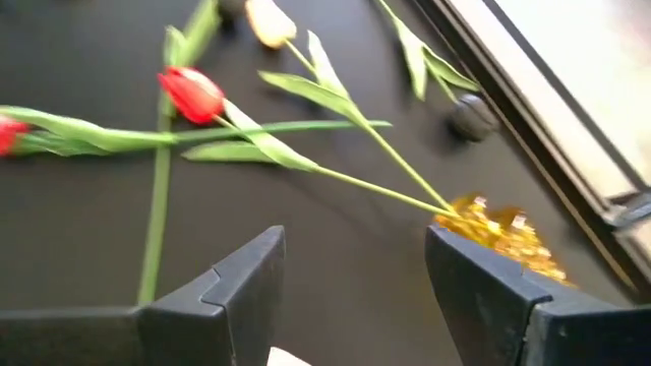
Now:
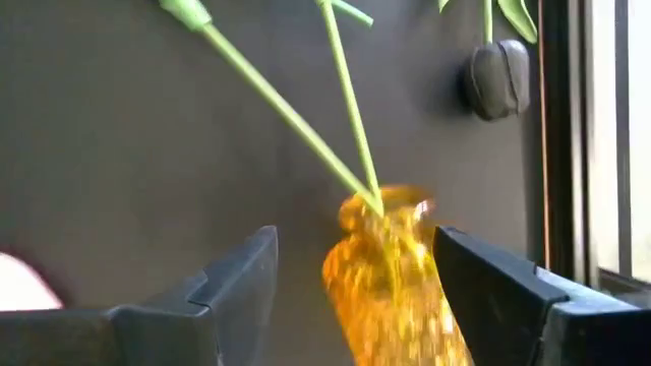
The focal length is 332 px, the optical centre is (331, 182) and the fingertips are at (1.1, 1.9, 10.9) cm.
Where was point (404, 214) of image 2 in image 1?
[472, 210]
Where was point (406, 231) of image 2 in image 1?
[481, 220]
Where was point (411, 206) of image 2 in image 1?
[473, 204]
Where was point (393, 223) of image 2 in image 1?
[470, 219]
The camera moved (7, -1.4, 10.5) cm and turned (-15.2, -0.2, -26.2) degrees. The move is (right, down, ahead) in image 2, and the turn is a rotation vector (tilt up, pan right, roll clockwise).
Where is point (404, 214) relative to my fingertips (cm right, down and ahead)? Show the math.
Same point in image 1: (472, 210)
Lens distortion: small
With the camera's turn undone = (472, 210) rotated by (15.2, 0.2, 26.2) degrees = (465, 184)
Disparity in x = 465 - 404 = 61 px
Pixels from centre = 465 - 331 = 134 px
Depth = (focal length * move right - pixels from centre * move ahead) / disparity = (332 * 7 - 134 * 10.5) / 61 = (2324 - 1407) / 61 = 917 / 61 = 15.0 cm
Right of the camera = (x - centre x) * depth / focal length = (404 - 331) * 15.0 / 332 = 3.3 cm
Down from the camera = (y - centre y) * depth / focal length = (214 - 182) * 15.0 / 332 = 1.4 cm
From the fingertips = (right, down, depth) - fingertips = (3.3, 1.4, 15.0) - (1.1, 1.9, 10.9) = (2.2, -0.5, 4.1) cm
Is that point where the fingertips would close? no
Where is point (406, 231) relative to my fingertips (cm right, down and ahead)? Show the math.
Same point in image 1: (481, 220)
Lens distortion: small
With the camera's turn undone = (481, 220) rotated by (15.2, 0.2, 26.2) degrees = (467, 196)
Disparity in x = 467 - 406 = 61 px
Pixels from centre = 467 - 331 = 136 px
Depth = (focal length * move right - pixels from centre * move ahead) / disparity = (332 * 7 - 136 * 10.5) / 61 = (2324 - 1428) / 61 = 896 / 61 = 14.7 cm
Right of the camera = (x - centre x) * depth / focal length = (406 - 331) * 14.7 / 332 = 3.3 cm
Down from the camera = (y - centre y) * depth / focal length = (231 - 182) * 14.7 / 332 = 2.2 cm
From the fingertips = (right, down, depth) - fingertips = (3.3, 2.2, 14.7) - (1.1, 1.9, 10.9) = (2.2, 0.3, 3.8) cm
Is that point where the fingertips would close? no
